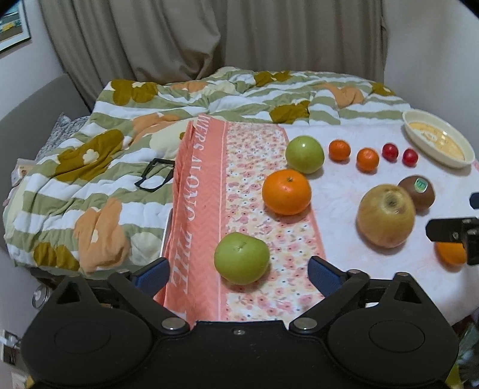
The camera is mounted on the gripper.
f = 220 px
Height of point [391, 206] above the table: 0.05 meters
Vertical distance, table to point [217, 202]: 0.00 meters
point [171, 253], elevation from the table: 0.04 meters
